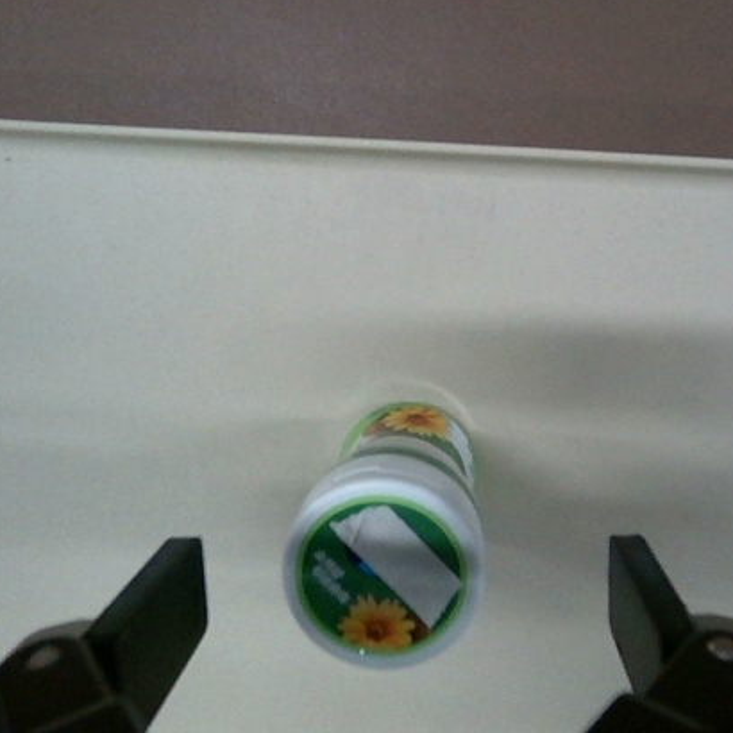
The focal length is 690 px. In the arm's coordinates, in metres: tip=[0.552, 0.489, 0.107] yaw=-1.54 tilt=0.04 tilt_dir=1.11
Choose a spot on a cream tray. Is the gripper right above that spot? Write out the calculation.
Cream tray: pixel (142, 269)
Where the gripper would land: (419, 500)
Offset right in the picture ≈ -0.110 m
Offset up in the picture ≈ 0.056 m
Picture right, in the arm's axes = (cos(yaw), sin(yaw)) = (cos(-1.54), sin(-1.54)) = (0.031, -1.000)
Picture up, in the arm's axes = (-sin(yaw), cos(yaw)) = (1.000, 0.031)
Move = offset right * picture right + offset up * picture up = -0.110 * (0.031, -1.000) + 0.056 * (1.000, 0.031) = (0.053, 0.112) m
New position = tip + move = (0.552, 0.489) + (0.053, 0.112) = (0.605, 0.601) m
Distance to move = sqrt(0.053^2 + 0.112^2) = 0.124 m
Lined up (within 0.02 m)? 0.124 >= 0.02, so no
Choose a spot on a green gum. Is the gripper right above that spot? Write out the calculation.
Green gum: pixel (385, 564)
Where the gripper would land: (419, 500)
Offset right in the picture ≈ -0.010 m
Offset up in the picture ≈ -0.017 m
Picture right, in the arm's axes = (cos(yaw), sin(yaw)) = (cos(-1.54), sin(-1.54)) = (0.031, -1.000)
Picture up, in the arm's axes = (-sin(yaw), cos(yaw)) = (1.000, 0.031)
Move = offset right * picture right + offset up * picture up = -0.010 * (0.031, -1.000) + (-0.017) * (1.000, 0.031) = (-0.017, 0.009) m
New position = tip + move = (0.552, 0.489) + (-0.017, 0.009) = (0.535, 0.498) m
Distance to move = sqrt((-0.017)^2 + 0.009^2) = 0.019 m
Lined up (within 0.02 m)? 0.019 < 0.02, so yes
